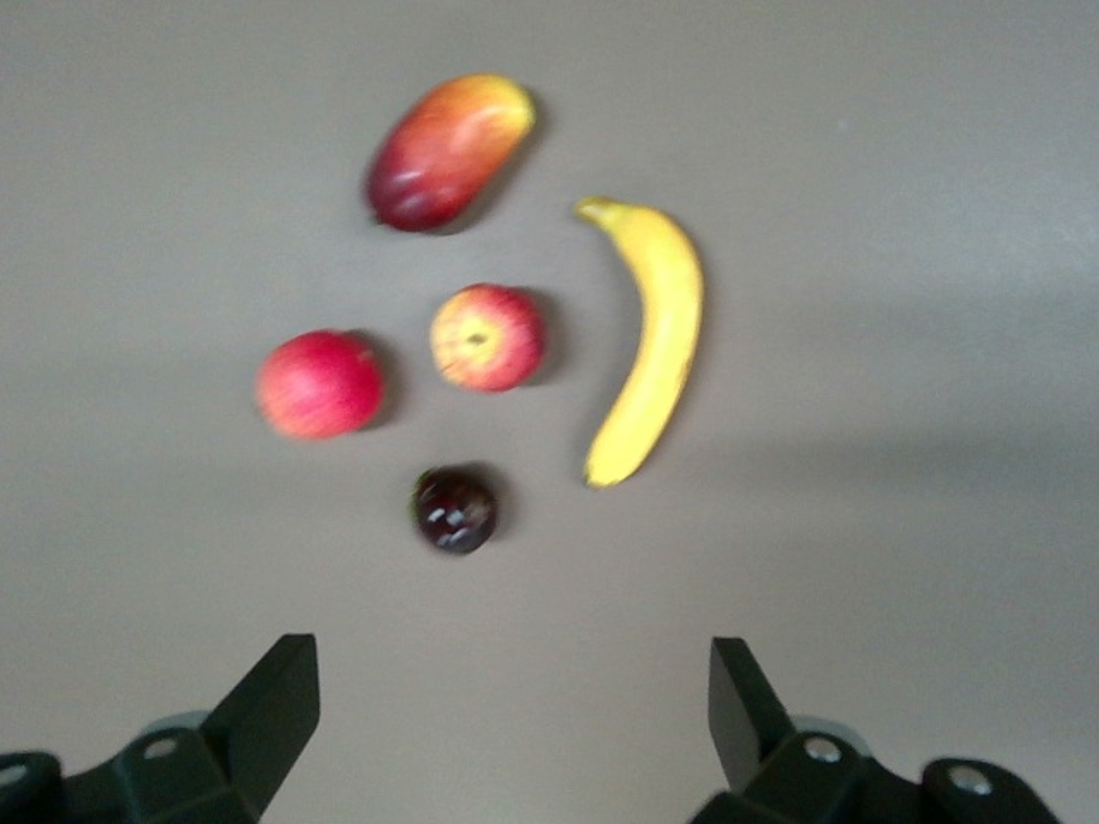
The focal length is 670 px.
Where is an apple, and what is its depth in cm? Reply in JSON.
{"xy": [318, 381], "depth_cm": 42.9}
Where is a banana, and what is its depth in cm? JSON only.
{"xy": [655, 248], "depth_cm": 40.9}
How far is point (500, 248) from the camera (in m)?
0.459
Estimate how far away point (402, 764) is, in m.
0.549
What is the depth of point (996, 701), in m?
0.448
